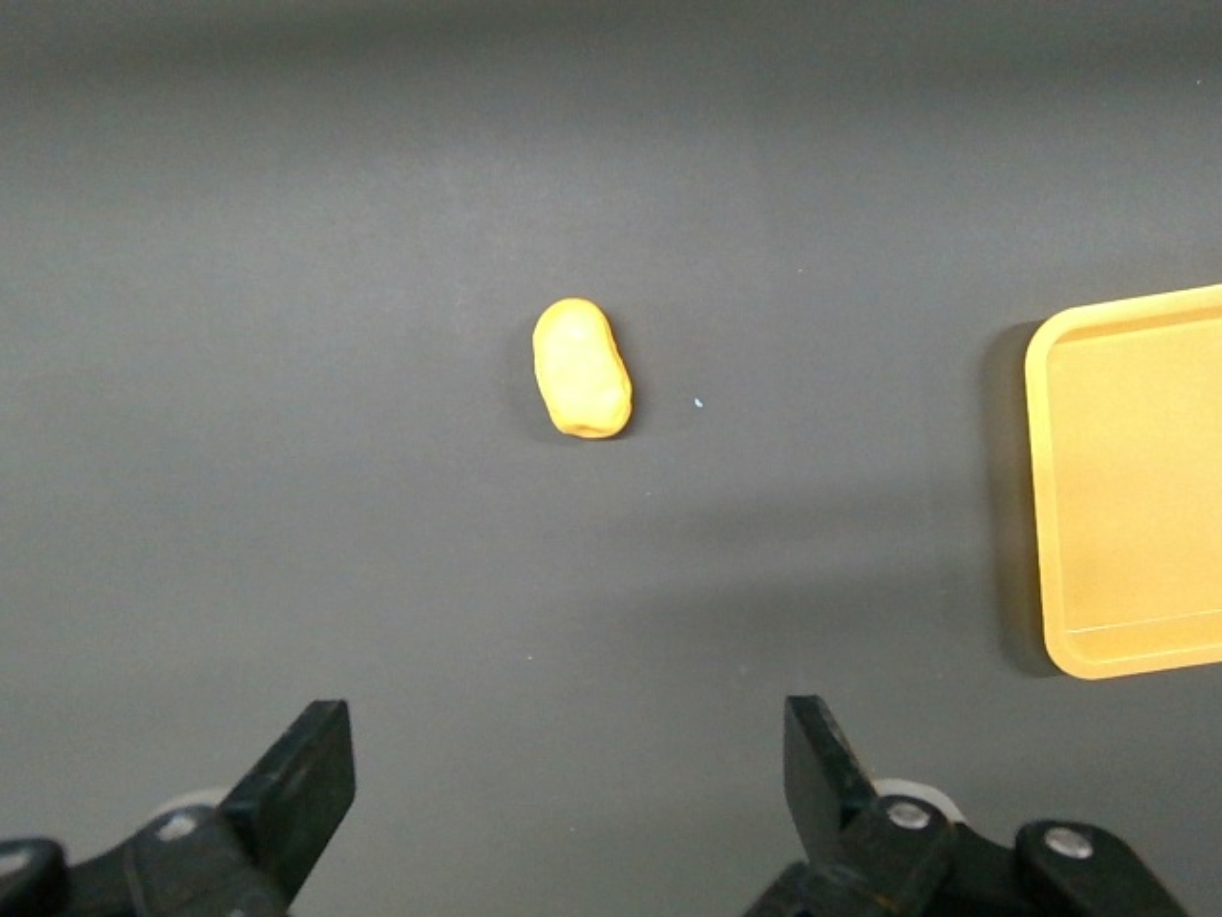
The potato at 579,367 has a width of 5.5 cm.
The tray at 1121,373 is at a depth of 51.2 cm.
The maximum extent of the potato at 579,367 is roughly 9.3 cm.
